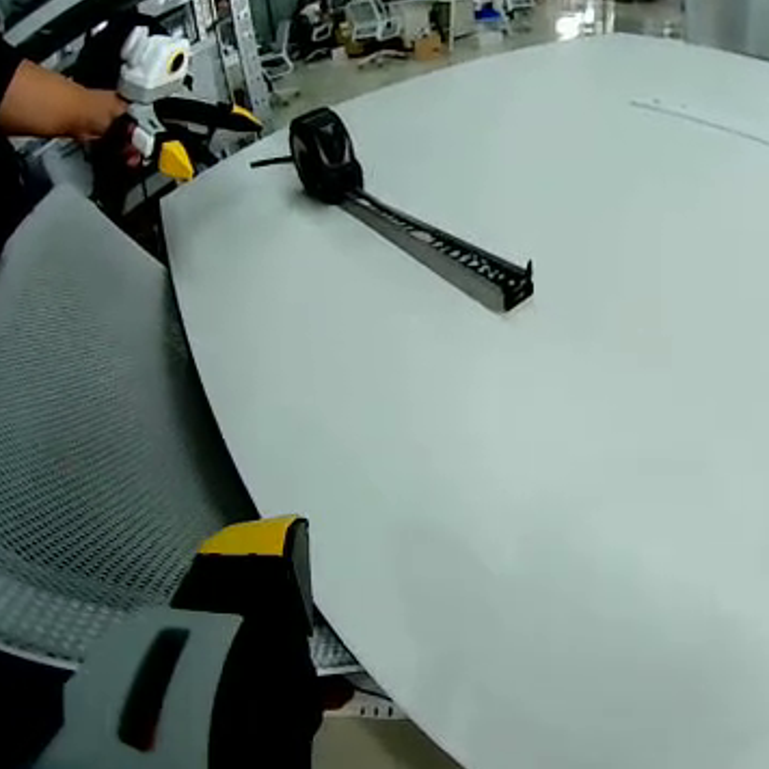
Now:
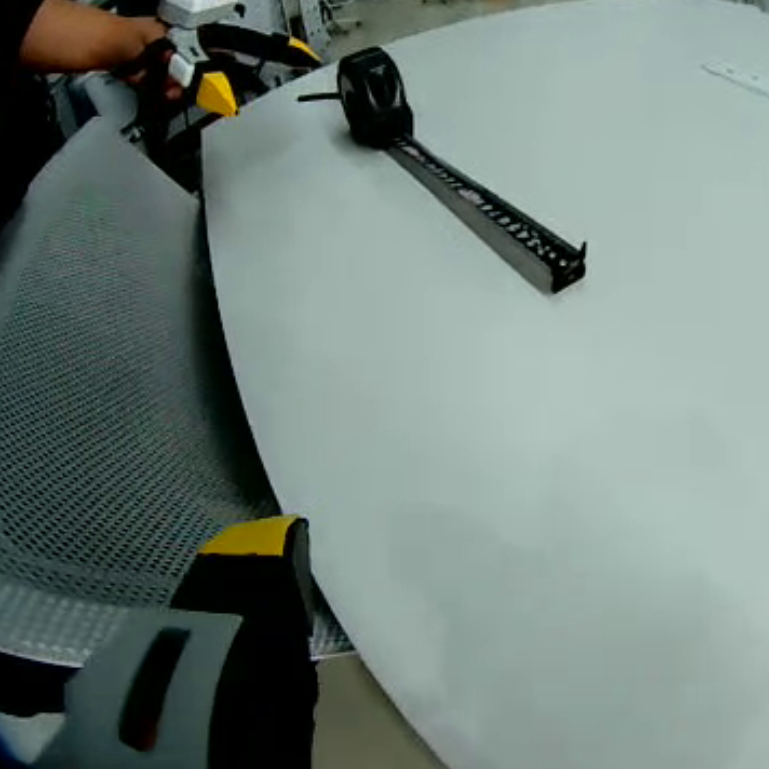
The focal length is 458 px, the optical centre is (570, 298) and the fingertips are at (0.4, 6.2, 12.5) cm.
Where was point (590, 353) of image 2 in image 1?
[547, 362]
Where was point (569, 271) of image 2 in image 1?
[518, 289]
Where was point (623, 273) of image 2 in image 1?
[572, 292]
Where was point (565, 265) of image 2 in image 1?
[514, 284]
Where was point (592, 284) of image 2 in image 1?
[542, 302]
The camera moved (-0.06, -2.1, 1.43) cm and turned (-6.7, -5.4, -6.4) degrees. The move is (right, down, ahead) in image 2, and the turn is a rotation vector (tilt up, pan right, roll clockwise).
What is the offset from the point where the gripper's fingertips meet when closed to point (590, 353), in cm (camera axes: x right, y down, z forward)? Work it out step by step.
Same point in image 1: (547, 362)
Lens distortion: small
Corrected for the turn = (547, 362) rotated by (6.7, 5.4, 6.4) degrees = (586, 308)
Parallax in y = 308 - 353 = -45 px
Pixels from centre = 308 - 298 = 10 px
Depth = (focal length * move down - pixels from centre * move ahead) / parallax = (458 * (-2.1) - 10 * 1.43) / (-45) = (-961.8 - 14.3) / (-45) = -976.1 / (-45) = 21.7 cm
Right of the camera = (x - centre x) * depth / focal length = (590 - 570) * 21.7 / 458 = 0.9 cm
Down from the camera = (y - centre y) * depth / focal length = (353 - 298) * 21.7 / 458 = 2.6 cm
Offset = (right, down, depth) - fingertips = (0.9, 2.6, 21.7) - (0.4, 6.2, 12.5) = (0.5, -3.6, 9.2) cm
Between the fingers? no
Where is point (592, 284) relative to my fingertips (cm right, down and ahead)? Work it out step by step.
Same point in image 1: (542, 302)
Lens distortion: small
Corrected for the turn = (542, 302) rotated by (6.7, 5.4, 6.4) degrees = (588, 248)
Parallax in y = 248 - 284 = -36 px
Pixels from centre = 248 - 298 = -50 px
Depth = (focal length * move down - pixels from centre * move ahead) / parallax = (458 * (-2.1) - (-50) * 1.43) / (-36) = (-961.8 - (-71.5)) / (-36) = -890.3 / (-36) = 24.7 cm
Right of the camera = (x - centre x) * depth / focal length = (592 - 570) * 24.7 / 458 = 1.2 cm
Down from the camera = (y - centre y) * depth / focal length = (284 - 298) * 24.7 / 458 = -0.8 cm
Offset = (right, down, depth) - fingertips = (1.2, -0.8, 24.7) - (0.4, 6.2, 12.5) = (0.8, -7.0, 12.2) cm
Between the fingers? no
